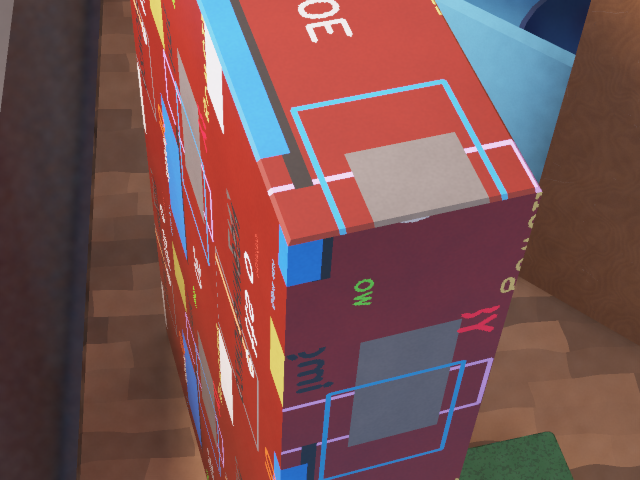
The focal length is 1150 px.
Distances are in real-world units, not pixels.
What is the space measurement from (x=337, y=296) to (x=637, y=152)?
284 mm

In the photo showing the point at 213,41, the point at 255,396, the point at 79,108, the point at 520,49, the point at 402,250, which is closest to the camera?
the point at 402,250

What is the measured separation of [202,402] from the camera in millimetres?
454

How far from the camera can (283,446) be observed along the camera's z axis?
0.913ft

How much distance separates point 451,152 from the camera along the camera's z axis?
0.234m

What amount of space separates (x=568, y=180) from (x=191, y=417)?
201 mm

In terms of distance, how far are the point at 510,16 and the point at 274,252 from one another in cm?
49.9

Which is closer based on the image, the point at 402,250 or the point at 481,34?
the point at 402,250

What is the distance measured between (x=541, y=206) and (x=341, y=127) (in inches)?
12.64

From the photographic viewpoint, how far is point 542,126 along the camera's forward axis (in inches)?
20.78

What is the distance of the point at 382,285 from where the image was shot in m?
0.238

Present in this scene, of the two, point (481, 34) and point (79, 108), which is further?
point (79, 108)

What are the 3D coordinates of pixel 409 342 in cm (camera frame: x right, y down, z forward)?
(2.0, 2.3, 25.9)

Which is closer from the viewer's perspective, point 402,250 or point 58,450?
point 402,250

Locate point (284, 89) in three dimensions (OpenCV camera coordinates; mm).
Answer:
(-7, -32, 243)

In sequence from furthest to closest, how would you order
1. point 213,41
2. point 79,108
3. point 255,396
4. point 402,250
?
point 79,108 > point 255,396 > point 213,41 > point 402,250

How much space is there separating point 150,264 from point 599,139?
23.1 centimetres

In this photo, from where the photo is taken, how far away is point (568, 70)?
19.58 inches

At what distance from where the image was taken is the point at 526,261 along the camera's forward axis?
574mm

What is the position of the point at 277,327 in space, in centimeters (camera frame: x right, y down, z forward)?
(-0.9, 1.9, 24.8)

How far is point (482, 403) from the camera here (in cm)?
54.1

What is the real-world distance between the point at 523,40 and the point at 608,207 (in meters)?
0.084

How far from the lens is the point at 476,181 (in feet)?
0.752
